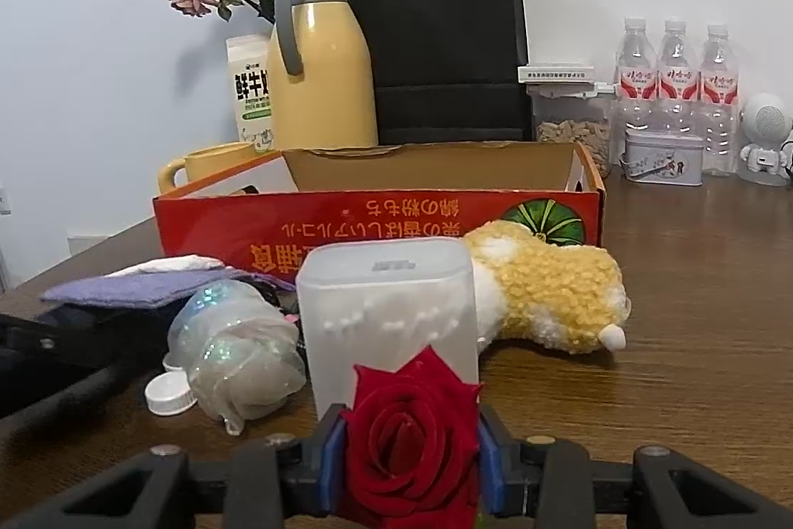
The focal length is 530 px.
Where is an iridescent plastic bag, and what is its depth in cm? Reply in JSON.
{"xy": [233, 348], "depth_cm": 21.3}
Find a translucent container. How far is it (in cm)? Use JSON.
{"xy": [372, 300], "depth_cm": 18.2}
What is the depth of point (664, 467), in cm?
8.1
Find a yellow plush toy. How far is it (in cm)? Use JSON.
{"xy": [553, 296], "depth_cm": 25.4}
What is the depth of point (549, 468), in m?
0.086
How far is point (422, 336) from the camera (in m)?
0.183
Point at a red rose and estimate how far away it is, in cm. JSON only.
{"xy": [411, 482], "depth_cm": 11.0}
